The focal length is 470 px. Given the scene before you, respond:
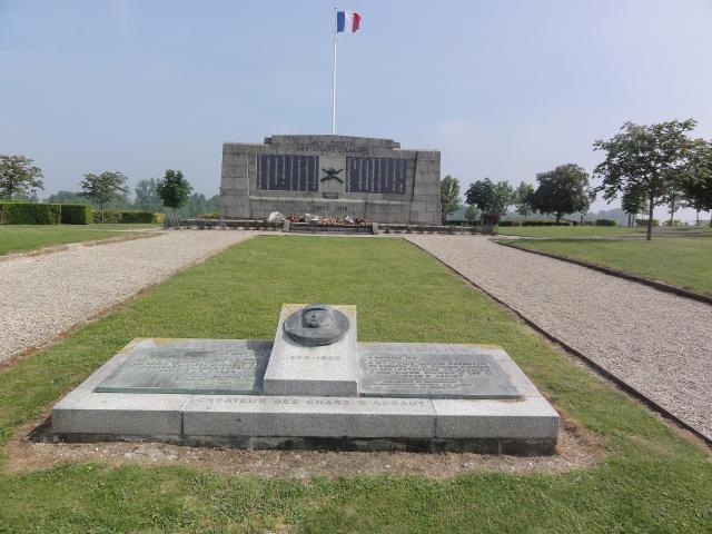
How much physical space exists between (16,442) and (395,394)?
3423 mm

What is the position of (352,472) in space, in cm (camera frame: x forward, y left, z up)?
(389, 3, -170)

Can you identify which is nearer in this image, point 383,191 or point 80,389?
point 80,389

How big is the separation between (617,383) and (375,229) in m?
23.0

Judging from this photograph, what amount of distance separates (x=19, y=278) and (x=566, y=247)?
20340 millimetres

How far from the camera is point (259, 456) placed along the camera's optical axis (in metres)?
4.07

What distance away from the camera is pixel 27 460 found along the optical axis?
3887 mm

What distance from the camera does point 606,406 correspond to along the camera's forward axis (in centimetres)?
524

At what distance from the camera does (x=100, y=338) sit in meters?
6.89

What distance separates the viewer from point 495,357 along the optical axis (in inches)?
213

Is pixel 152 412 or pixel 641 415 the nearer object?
pixel 152 412

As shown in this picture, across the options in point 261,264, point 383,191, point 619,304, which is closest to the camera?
point 619,304

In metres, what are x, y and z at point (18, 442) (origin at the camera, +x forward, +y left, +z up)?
(4.16, 2.99, -1.55)

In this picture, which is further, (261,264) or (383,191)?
(383,191)

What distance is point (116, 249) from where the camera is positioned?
1705 centimetres

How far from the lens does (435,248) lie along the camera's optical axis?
20578 mm

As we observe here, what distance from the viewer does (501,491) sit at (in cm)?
365

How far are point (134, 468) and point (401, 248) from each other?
54.2 ft

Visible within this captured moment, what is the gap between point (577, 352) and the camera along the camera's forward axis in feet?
23.0

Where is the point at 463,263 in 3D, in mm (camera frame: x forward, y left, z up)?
(15930, -3643, 132)

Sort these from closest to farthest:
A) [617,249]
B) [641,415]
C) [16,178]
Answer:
1. [641,415]
2. [617,249]
3. [16,178]

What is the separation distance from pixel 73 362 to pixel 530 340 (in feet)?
21.6

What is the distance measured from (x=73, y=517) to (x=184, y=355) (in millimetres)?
2157
